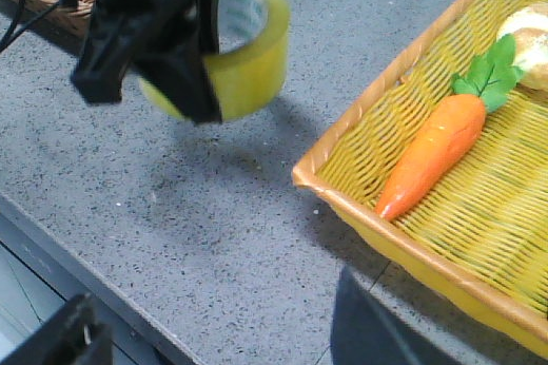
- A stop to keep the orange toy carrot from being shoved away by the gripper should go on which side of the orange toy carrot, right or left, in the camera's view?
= right
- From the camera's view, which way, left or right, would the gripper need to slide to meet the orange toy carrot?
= right
